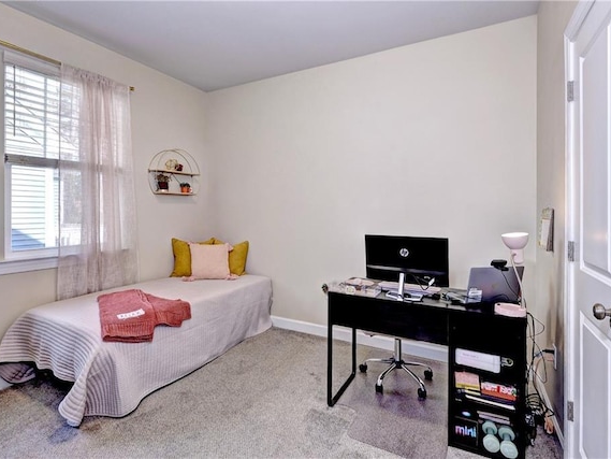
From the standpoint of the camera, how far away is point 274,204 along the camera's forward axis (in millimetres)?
3494

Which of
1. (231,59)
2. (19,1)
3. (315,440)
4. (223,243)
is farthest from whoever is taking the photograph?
(223,243)

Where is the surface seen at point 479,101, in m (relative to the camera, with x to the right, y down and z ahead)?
(1.38, -1.02, 2.57)

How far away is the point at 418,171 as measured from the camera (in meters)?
2.80

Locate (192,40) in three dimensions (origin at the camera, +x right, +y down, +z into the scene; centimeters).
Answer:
(-97, -163, 271)

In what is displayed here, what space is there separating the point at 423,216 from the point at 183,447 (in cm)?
239

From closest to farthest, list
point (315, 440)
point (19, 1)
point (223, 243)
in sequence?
point (315, 440) → point (19, 1) → point (223, 243)

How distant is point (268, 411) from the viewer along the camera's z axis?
2.03m

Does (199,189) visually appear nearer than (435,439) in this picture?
No

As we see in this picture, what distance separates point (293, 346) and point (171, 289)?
125 cm

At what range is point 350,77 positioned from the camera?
3.06m

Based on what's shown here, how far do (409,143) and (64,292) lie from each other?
3.16 meters

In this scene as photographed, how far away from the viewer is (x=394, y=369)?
252 cm

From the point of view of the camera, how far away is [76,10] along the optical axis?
228 cm

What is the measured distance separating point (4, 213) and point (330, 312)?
2447mm

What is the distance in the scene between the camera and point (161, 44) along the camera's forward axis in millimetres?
2767

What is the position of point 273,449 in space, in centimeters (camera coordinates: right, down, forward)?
(-17, 118, 169)

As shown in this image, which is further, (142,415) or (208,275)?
(208,275)

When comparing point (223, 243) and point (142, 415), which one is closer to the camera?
point (142, 415)

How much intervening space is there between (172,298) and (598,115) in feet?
9.03

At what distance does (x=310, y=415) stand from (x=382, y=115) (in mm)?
2482

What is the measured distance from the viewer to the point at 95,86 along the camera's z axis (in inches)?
106

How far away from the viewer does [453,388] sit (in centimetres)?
177
